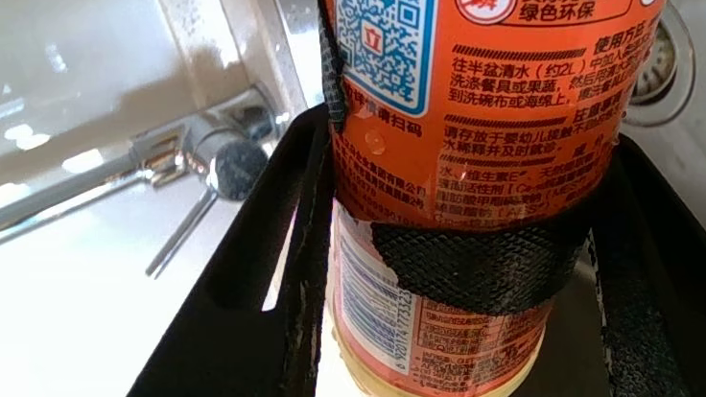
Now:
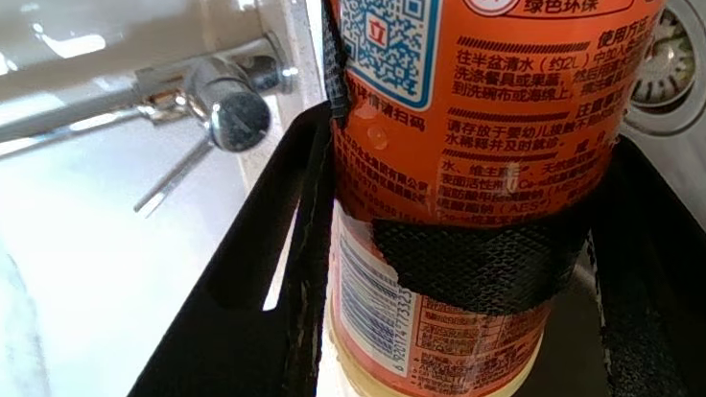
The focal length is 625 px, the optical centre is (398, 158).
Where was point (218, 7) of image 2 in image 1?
[203, 66]
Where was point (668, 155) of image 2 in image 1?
[664, 144]
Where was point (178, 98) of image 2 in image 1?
[176, 158]
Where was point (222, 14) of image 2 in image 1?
[208, 73]
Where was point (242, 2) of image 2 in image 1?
[226, 59]
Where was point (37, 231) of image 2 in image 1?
[49, 312]
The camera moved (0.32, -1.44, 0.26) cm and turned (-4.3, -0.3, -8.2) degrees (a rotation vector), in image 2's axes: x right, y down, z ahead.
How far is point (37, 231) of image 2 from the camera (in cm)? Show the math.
In image 1: (49, 312)
Lens distortion: small
With the camera's turn undone = (49, 312) rotated by (4.3, 0.3, 8.2) degrees = (43, 213)
Disparity in y = 213 − 231 = -18 px
Pixels from centre = 213 − 158 = 55 px
Depth = (focal length × move down − pixels from centre × move ahead) / disparity = (625 × (-1.44) − 55 × 0.26) / (-18) = (-900 − 14.3) / (-18) = -914.3 / (-18) = 50.8 cm
